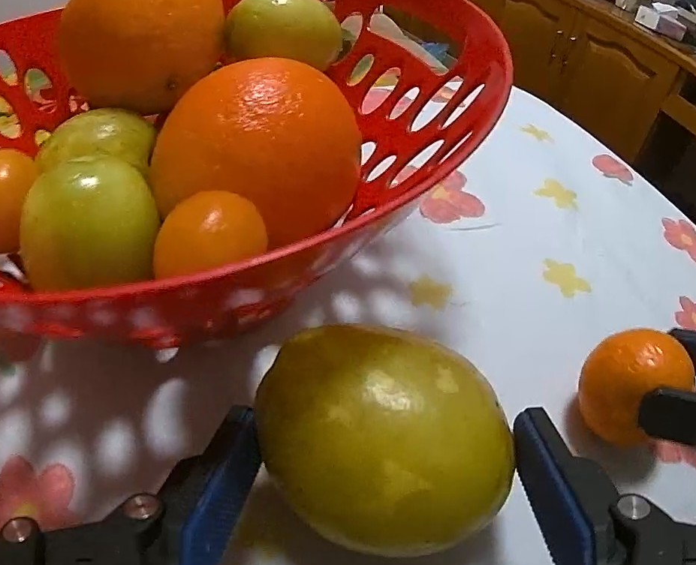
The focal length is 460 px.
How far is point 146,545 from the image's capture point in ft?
0.215

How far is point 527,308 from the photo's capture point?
0.194 metres

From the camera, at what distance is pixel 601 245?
0.233m

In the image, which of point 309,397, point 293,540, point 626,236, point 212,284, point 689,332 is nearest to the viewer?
point 212,284

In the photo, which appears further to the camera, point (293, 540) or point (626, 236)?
point (626, 236)

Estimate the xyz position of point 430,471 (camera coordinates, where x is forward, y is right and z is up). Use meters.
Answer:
(0.089, 0.017, -0.039)

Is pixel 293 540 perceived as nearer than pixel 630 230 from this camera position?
Yes

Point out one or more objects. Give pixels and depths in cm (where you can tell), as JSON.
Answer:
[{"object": "red basket", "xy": [456, 94]}, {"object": "orange", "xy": [632, 385], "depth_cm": 12.7}, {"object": "large yellow-green fruit", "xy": [387, 440], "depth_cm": 9.0}, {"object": "wooden sideboard", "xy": [620, 43], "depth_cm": 103.3}]

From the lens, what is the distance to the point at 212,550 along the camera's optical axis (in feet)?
0.250

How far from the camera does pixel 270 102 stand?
14.2cm

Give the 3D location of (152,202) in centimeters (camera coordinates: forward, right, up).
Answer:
(13.8, -6.3, 2.6)

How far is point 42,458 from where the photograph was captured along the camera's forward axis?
0.408ft

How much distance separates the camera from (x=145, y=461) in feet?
0.432

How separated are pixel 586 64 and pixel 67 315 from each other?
150.3cm

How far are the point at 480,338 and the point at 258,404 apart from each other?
0.104 metres

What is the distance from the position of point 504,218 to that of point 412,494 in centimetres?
18.2

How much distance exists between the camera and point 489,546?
124mm

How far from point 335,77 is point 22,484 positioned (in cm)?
22.1
